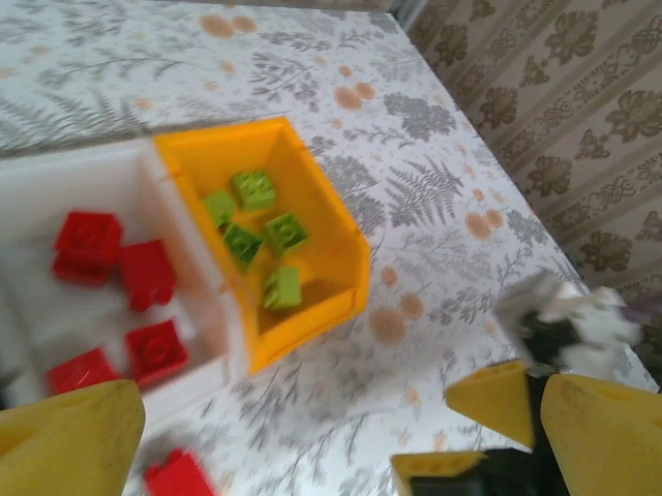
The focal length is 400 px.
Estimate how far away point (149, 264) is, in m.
0.289
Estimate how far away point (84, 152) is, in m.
0.258
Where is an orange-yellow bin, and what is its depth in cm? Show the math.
Location: (347, 264)
Edges: (233, 126), (319, 332)
Size in pixels = sqrt((319 - 233)^2 + (332 - 126)^2) = 223 px
Real size ≈ 17.9 cm
Distance = focal length * real size / size in pixels = 400 * 17.9 / 223 = 32.1 cm
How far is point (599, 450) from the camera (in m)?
0.075
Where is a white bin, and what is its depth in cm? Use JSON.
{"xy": [72, 177], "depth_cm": 26.2}
